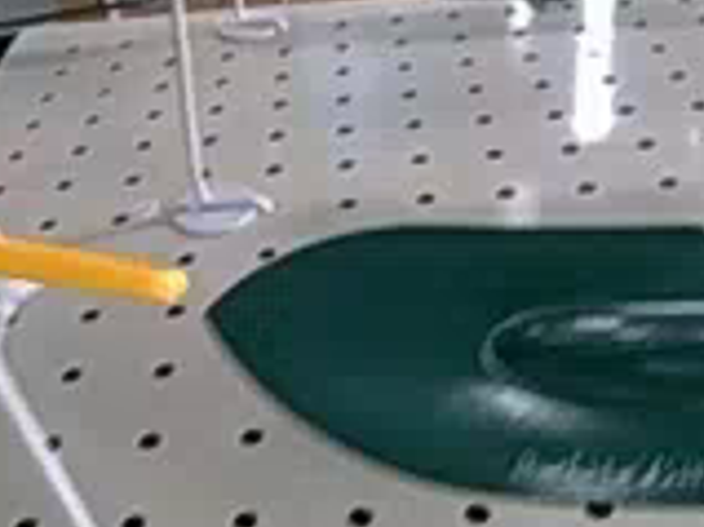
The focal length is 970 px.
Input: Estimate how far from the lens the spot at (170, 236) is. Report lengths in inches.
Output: 14.1 in
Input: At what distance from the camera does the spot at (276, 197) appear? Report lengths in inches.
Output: 14.8 in
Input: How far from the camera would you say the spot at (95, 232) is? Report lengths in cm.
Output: 36.3 cm
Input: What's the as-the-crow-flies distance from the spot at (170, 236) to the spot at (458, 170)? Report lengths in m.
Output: 0.115 m
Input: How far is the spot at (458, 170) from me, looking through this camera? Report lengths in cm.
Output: 38.3 cm
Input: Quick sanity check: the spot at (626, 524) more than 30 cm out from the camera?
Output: Nope
